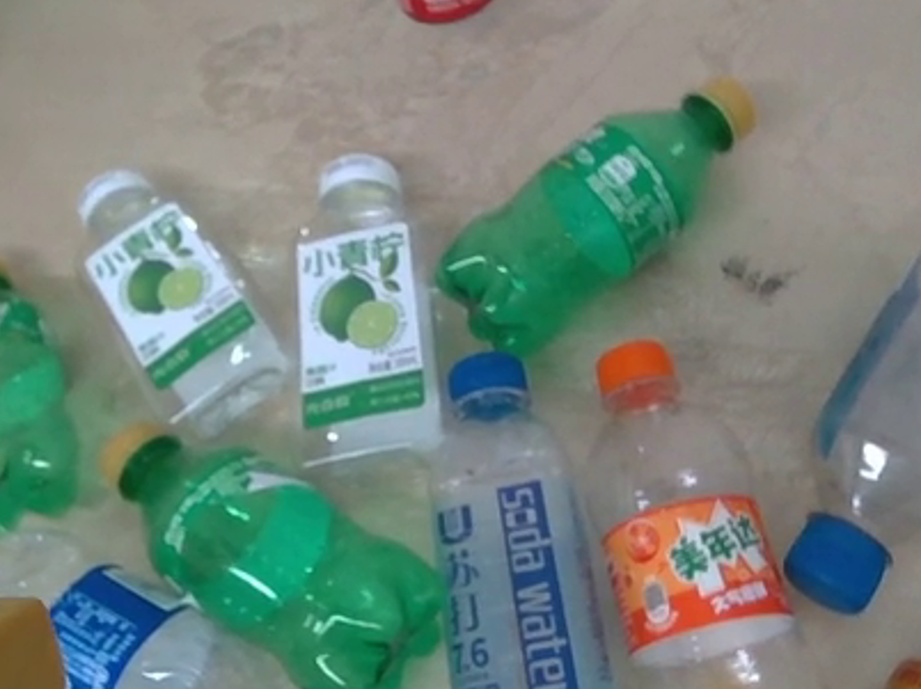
required lateral move for the orange-cap bottle seen at (693, 564): Right.
